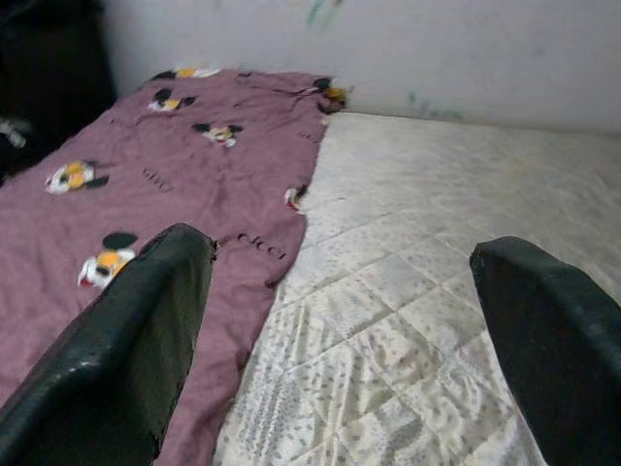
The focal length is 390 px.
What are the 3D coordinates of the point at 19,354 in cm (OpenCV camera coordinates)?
(-35.4, 15.3, 48.2)

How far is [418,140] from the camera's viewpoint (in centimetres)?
106.5

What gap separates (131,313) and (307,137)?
3.207 ft

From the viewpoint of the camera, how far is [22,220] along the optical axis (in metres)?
0.718

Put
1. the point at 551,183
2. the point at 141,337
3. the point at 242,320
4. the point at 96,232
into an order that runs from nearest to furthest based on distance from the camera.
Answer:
1. the point at 141,337
2. the point at 242,320
3. the point at 96,232
4. the point at 551,183

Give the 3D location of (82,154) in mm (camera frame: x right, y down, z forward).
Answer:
(-521, -169, 901)

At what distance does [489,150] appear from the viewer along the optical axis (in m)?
1.021

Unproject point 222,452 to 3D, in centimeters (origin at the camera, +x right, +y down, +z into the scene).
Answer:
(-9.3, 23.5, 41.4)

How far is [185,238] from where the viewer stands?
8.6 cm

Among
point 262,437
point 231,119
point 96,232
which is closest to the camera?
point 262,437

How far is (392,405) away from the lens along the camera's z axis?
462mm

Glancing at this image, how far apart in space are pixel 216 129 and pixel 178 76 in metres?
0.348

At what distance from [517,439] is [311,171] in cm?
63.0

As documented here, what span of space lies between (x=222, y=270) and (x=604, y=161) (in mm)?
976

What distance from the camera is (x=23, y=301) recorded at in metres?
0.557

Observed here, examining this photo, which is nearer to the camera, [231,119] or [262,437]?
[262,437]

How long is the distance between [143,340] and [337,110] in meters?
1.201

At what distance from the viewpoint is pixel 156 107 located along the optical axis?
1.082 m

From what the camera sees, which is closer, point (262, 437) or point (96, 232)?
point (262, 437)

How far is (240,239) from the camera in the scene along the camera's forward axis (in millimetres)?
669

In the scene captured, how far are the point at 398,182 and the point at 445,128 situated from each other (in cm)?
36.8

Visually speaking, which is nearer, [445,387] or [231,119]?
[445,387]

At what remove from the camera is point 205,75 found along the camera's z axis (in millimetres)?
1196
